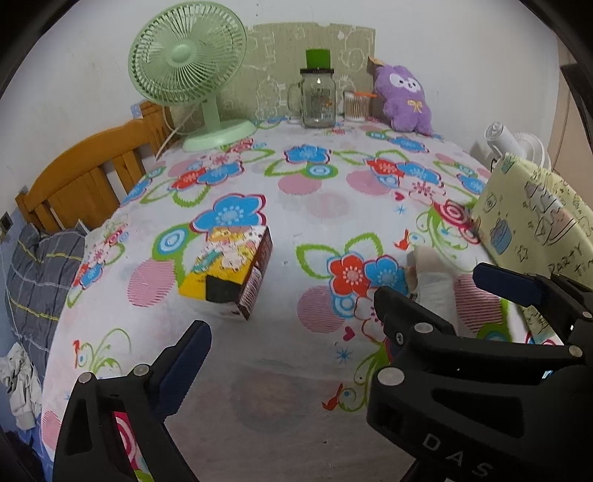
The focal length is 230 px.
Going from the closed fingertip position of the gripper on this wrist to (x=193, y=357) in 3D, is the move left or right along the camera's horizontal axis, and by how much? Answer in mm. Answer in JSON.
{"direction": "left", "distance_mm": 46}

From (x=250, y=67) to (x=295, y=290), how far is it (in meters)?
0.56

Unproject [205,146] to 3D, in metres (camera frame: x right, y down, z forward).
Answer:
(-0.186, -0.224, 0.389)

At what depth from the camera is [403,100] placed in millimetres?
393

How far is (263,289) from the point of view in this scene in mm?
166

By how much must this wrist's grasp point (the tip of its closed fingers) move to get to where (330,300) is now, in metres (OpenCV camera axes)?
(0.022, -0.006, 0.027)

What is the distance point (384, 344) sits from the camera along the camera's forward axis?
5.21 inches

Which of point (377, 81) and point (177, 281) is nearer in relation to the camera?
point (177, 281)

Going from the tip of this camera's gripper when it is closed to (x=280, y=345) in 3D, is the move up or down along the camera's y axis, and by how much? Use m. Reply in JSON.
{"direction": "down", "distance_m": 0.020}

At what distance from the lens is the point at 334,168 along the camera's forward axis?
0.29 m

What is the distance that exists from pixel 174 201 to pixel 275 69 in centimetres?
43.7

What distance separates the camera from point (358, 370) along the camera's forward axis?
0.12 m

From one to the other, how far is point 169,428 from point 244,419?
0.170 feet

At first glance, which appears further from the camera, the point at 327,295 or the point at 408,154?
the point at 408,154

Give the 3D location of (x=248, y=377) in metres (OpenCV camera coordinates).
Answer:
(-0.030, 0.072, 0.123)

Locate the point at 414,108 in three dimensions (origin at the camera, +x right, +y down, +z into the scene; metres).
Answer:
(0.267, -0.349, 0.394)

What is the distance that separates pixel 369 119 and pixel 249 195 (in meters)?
0.45

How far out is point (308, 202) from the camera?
0.24 metres

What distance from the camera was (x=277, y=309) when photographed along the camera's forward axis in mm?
154

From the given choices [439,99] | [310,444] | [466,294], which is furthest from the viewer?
[439,99]

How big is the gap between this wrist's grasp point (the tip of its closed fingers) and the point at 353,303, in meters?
0.04

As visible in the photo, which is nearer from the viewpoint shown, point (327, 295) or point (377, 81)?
point (327, 295)

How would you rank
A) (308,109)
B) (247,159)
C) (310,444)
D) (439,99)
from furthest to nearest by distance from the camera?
(439,99)
(308,109)
(247,159)
(310,444)

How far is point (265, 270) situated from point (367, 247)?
3.46 inches

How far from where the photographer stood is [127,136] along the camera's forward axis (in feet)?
1.40

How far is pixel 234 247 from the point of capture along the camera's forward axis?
159 mm

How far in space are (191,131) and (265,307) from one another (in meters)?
0.58
